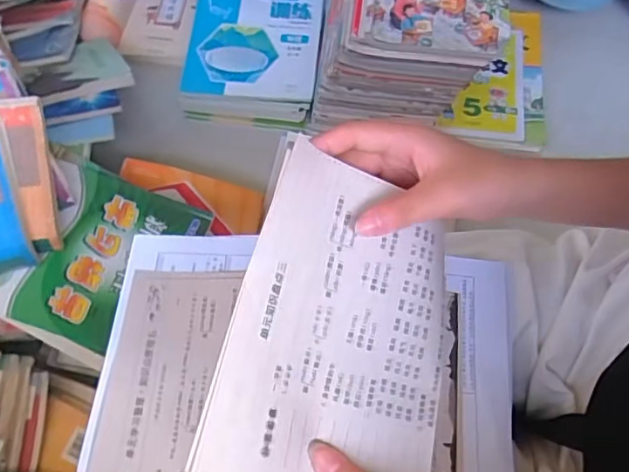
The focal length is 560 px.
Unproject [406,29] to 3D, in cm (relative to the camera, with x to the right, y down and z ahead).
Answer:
(11.9, -26.3, 69.8)

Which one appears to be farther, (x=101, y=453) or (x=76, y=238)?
(x=76, y=238)

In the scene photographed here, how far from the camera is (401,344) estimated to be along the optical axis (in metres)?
0.32

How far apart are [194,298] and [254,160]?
21.82 inches

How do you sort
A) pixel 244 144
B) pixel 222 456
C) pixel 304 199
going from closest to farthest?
pixel 222 456 → pixel 304 199 → pixel 244 144

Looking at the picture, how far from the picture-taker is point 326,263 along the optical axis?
311 mm

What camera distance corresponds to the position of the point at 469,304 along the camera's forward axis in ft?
1.40

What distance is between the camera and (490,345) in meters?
0.42

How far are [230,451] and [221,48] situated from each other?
2.644 ft

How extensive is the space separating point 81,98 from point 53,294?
325 millimetres

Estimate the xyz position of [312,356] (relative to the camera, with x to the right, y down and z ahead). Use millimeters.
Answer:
(0, 63, 294)

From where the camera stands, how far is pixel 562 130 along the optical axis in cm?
113.7

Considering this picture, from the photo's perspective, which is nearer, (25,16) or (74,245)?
(74,245)

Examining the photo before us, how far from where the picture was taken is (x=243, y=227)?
86.2 centimetres

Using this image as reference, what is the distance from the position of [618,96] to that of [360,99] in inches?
24.91

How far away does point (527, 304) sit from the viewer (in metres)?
0.43

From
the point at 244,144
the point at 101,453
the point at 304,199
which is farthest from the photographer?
the point at 244,144

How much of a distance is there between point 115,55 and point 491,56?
58.2cm

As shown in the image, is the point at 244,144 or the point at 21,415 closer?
the point at 21,415

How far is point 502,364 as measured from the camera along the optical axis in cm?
41.7

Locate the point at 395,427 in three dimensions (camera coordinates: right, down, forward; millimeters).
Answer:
(45, 104, 303)

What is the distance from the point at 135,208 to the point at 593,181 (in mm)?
581

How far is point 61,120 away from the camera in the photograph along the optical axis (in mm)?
827
